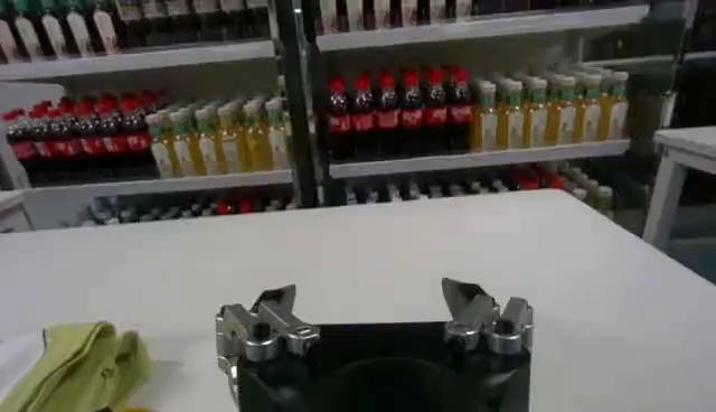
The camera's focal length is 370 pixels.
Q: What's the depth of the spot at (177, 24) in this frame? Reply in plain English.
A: Looking through the camera, the spot at (177, 24) is about 104 cm away.
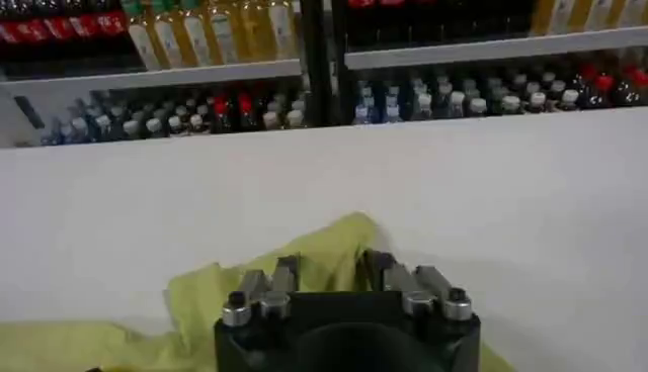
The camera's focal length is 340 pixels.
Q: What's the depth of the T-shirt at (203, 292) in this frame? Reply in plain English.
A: Looking through the camera, the T-shirt at (203, 292) is about 22 cm away.
